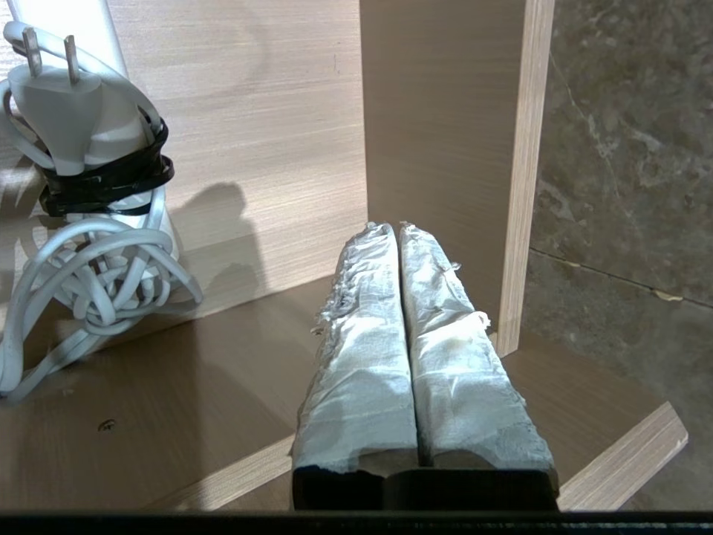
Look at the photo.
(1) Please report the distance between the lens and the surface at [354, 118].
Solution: 0.289 m
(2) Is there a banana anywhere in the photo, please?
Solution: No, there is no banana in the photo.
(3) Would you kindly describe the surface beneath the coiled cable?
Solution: A wood-grain board
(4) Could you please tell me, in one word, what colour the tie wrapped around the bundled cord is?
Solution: Black
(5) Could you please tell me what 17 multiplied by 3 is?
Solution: Fifty-one
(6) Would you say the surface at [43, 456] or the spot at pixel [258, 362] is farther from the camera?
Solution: the spot at pixel [258, 362]
